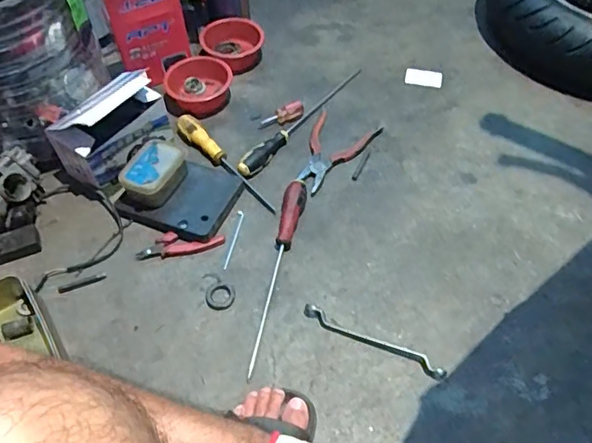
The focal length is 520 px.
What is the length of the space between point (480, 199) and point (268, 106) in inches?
16.36

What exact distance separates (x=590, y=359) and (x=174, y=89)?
807mm

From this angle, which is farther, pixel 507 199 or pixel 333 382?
pixel 507 199

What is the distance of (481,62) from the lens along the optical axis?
102.8 cm

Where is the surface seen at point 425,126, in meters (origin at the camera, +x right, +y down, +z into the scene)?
(0.234, -0.172, 0.936)

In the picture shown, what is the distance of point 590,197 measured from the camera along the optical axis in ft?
2.762

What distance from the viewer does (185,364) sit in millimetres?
669

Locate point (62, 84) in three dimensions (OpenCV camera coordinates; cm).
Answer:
(-35.5, -20.8, 79.1)

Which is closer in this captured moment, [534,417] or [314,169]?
[534,417]

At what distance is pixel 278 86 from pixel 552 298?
609 mm

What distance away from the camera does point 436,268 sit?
759 millimetres

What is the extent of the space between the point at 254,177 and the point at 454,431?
478mm

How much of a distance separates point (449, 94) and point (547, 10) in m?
0.224

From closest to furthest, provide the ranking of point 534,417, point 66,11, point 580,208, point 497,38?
point 534,417 < point 66,11 < point 580,208 < point 497,38

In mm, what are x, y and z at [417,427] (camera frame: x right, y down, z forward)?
(147, 251, 627)

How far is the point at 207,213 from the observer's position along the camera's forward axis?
78.6 centimetres

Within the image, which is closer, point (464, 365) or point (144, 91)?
point (464, 365)

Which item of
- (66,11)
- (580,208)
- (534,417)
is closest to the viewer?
(534,417)

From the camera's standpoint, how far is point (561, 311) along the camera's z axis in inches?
28.69

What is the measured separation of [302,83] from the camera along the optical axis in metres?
1.007

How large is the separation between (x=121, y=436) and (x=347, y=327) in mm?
553

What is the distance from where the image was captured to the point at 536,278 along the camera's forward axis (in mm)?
748

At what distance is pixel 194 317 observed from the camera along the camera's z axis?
0.710 meters
